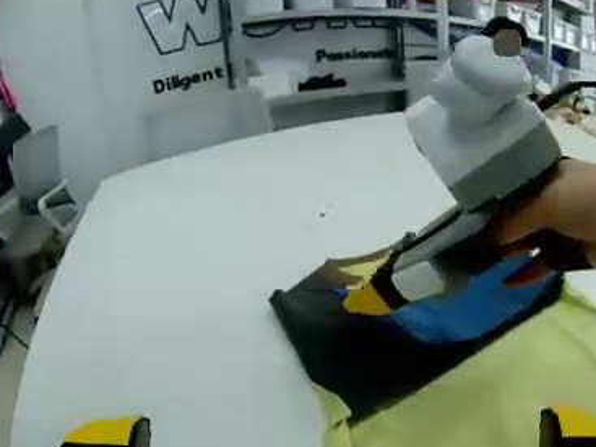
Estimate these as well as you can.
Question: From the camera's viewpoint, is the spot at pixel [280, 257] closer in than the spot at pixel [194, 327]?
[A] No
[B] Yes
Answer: A

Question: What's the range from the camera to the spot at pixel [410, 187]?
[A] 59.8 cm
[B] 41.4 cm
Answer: A

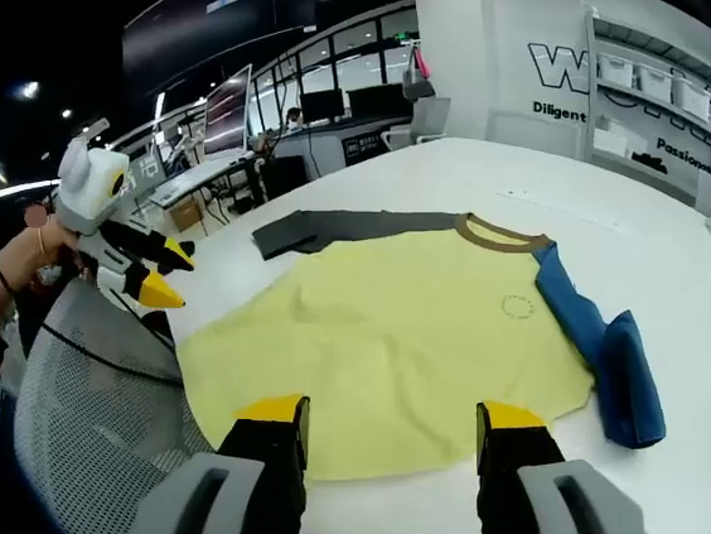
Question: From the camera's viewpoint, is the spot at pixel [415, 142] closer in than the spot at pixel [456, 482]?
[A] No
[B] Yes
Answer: A

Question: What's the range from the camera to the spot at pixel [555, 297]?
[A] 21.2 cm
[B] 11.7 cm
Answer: A

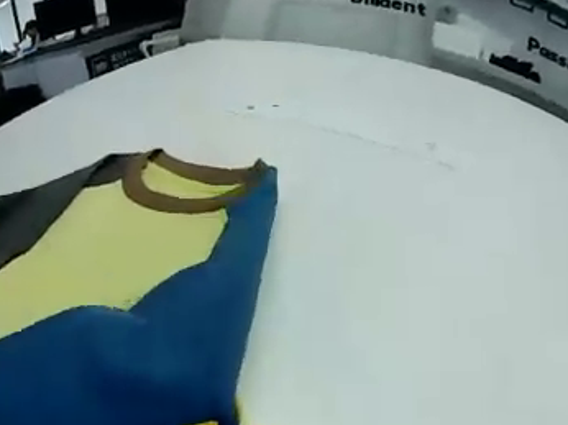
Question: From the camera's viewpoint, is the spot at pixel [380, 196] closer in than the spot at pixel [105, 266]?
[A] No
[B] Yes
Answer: A

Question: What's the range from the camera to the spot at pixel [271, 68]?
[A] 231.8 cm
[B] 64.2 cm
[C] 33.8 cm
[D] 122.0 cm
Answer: B

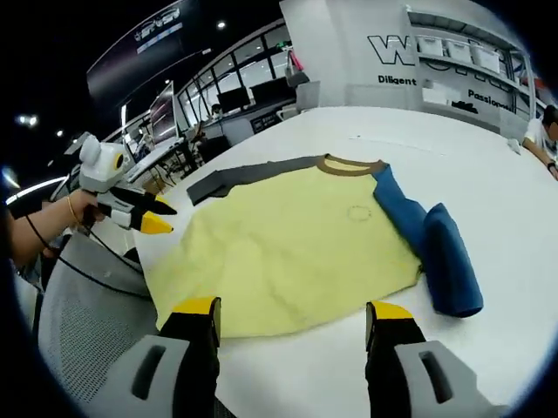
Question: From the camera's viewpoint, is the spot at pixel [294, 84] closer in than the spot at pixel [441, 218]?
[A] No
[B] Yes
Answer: A

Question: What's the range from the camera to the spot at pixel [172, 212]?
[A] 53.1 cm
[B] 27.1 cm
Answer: B

